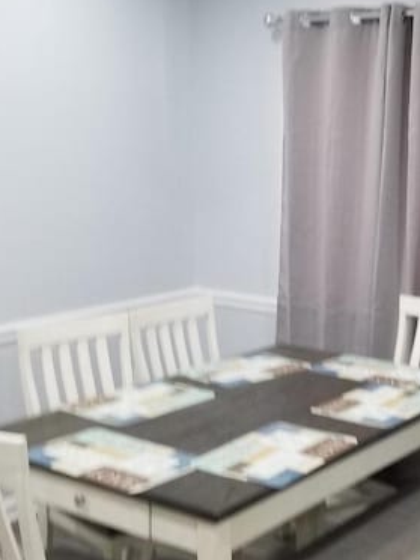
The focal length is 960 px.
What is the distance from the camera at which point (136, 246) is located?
13.9 ft

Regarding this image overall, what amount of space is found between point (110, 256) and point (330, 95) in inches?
45.5

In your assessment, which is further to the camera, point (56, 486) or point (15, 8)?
point (15, 8)

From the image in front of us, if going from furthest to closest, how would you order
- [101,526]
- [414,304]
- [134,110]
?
[134,110] → [414,304] → [101,526]

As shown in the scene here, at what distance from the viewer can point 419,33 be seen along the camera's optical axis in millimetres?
3556

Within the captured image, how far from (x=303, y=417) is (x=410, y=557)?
0.45 meters

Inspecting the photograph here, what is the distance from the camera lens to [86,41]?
153 inches

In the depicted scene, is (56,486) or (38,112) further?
(38,112)

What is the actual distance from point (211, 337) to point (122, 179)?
104 cm

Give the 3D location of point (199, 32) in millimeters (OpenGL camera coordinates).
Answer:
(-49, 1147, -4379)

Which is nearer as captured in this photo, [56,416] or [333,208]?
[56,416]

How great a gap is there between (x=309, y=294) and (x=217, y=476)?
1940 millimetres

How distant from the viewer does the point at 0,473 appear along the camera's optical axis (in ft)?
6.15

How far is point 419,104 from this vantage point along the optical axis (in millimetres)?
3586

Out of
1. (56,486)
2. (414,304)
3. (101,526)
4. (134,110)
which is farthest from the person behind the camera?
(134,110)

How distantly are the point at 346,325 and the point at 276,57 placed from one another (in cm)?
120

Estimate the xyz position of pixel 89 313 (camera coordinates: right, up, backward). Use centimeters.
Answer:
(-49, -14, -402)

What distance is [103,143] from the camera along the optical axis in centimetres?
402

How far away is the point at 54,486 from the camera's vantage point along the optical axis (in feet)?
7.29

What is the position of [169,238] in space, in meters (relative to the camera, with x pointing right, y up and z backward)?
(-0.18, 0.19, -4.40)

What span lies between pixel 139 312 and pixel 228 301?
1306 millimetres

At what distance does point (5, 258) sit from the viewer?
3662 millimetres

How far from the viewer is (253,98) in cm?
422
